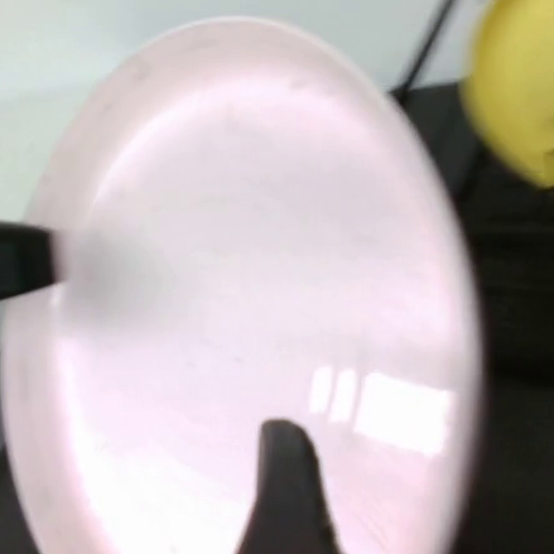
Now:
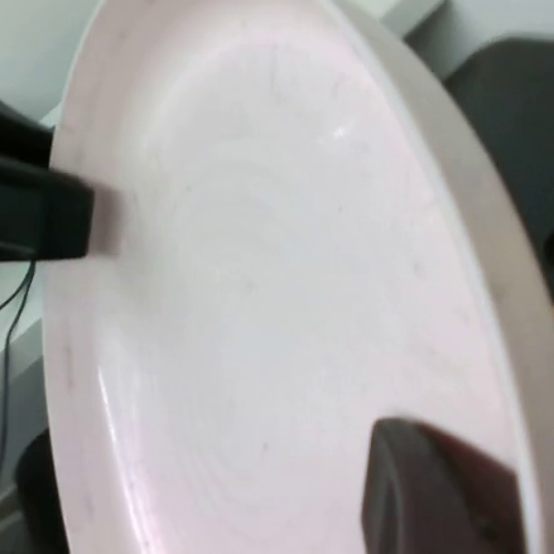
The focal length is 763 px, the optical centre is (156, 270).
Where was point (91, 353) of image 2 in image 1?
[53, 375]
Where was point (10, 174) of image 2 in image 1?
out of view
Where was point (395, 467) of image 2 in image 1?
on the gripper
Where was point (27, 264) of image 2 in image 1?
out of view
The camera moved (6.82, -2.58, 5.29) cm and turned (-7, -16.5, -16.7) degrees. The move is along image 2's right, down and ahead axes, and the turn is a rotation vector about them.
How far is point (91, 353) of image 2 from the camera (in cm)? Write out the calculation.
Match in image 1: (53, 375)
Lens distortion: small
Corrected for the turn = (53, 375) rotated by (7, 16.5, 16.7) degrees = (259, 280)
Shift in x = 259 - 91 = 168 px
Pixels from centre = 259 - 156 = 103 px
Depth = (focal length * move right - pixels from centre * move ahead) / shift = (763 * 6.82 - 103 * 5.29) / 168 = (5203.66 - 544.87) / 168 = 4658.79 / 168 = 27.7 cm
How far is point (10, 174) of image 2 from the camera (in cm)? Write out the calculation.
Match in image 1: out of view, so can't triangulate
Estimated depth ~ 21.8 cm
